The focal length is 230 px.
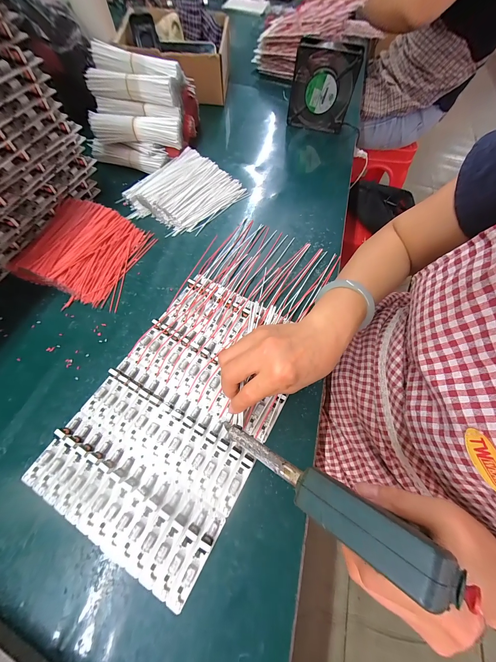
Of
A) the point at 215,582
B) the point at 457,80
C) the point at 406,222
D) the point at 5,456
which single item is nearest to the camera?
the point at 215,582

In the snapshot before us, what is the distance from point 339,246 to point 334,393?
22.8 cm

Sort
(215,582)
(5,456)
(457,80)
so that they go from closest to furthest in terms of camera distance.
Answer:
(215,582) → (5,456) → (457,80)

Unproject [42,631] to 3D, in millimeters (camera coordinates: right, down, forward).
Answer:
(-167, 244, 190)

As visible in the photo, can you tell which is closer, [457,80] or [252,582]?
[252,582]

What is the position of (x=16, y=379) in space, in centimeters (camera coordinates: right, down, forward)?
(-27.0, 5.7, 27.4)

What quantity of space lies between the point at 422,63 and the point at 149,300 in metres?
1.134

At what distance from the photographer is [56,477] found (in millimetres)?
232

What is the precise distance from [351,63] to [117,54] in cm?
40.8

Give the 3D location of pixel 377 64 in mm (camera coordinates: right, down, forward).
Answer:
(457, -943, 828)

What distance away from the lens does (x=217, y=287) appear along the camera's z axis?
1.081 feet

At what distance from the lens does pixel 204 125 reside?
1.755 feet

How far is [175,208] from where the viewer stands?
389 millimetres

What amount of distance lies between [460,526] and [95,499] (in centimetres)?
30.0

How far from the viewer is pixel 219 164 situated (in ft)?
1.497

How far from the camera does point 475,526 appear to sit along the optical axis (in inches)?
6.50

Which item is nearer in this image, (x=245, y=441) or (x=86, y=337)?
(x=245, y=441)

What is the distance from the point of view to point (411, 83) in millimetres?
768

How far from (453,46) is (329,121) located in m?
0.617

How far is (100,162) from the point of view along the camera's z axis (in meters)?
0.455

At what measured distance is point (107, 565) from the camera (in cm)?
20.7

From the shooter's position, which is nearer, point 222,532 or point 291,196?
point 222,532

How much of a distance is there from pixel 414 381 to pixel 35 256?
0.487m
